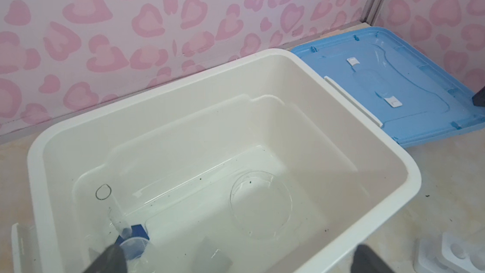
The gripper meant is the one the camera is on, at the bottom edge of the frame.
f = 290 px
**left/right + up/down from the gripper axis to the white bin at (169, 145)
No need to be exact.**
Left: 3 inches; down: 5 inches

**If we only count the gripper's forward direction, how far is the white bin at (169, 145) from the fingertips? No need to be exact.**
10 inches

